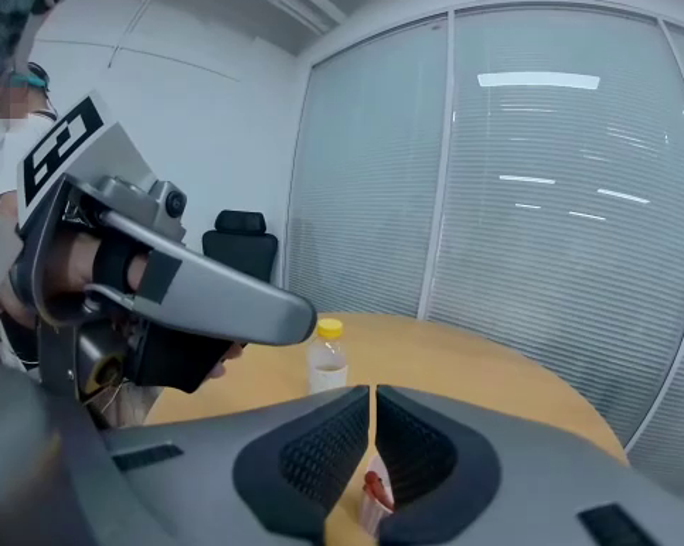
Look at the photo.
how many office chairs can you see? just one
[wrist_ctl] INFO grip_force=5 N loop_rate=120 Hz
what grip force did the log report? The log reported a grip force of 5 N.
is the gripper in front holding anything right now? nothing, its jaws are closed and empty
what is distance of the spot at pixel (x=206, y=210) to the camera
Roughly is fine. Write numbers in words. One hundred twenty-nine centimetres
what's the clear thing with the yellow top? It's a plastic bottle with a yellow cap.
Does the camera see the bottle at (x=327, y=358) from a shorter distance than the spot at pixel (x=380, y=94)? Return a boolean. True
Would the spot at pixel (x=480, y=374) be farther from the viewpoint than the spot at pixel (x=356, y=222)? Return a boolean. False
